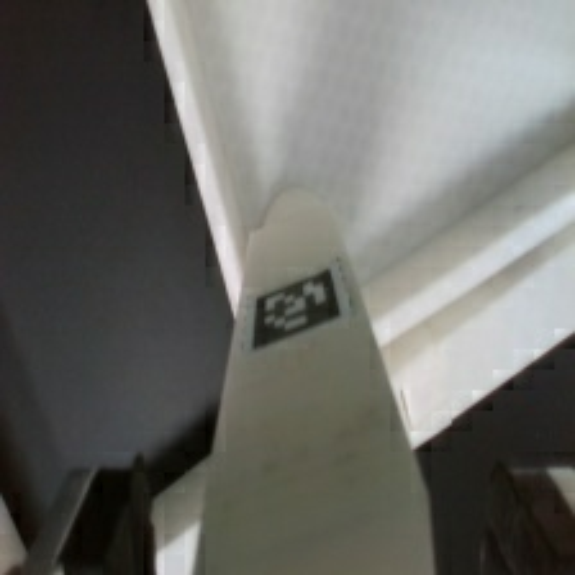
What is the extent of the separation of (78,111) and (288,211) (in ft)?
0.285

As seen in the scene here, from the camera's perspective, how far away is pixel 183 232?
0.172m

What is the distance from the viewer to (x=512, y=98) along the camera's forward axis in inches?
6.46

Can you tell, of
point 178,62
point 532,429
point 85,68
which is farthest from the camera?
point 532,429

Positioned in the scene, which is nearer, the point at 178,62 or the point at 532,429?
the point at 178,62

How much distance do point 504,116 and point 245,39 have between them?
10.6 cm

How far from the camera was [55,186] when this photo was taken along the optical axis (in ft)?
0.549

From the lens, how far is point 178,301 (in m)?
0.177

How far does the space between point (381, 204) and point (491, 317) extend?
0.049 metres

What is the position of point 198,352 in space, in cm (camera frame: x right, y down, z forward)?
(-4.1, 1.8, 18.1)

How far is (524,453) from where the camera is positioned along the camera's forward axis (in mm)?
195

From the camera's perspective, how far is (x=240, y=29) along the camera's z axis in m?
0.157

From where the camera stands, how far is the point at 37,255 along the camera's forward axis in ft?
0.565

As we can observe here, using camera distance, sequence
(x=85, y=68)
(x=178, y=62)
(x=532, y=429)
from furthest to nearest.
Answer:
(x=532, y=429) > (x=85, y=68) > (x=178, y=62)

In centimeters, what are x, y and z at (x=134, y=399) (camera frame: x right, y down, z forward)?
(-7.1, 3.0, 18.4)

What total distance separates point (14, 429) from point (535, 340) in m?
0.222

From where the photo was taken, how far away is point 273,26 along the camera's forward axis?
0.516ft

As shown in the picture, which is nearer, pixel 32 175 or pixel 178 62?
pixel 178 62

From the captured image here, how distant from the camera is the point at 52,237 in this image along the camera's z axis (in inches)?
6.73

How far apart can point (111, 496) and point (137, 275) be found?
10.5 centimetres

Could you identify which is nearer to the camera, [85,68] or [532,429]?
[85,68]

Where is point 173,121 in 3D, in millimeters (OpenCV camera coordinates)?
(-48, -37, 164)

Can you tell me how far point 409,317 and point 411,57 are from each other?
5.8 cm
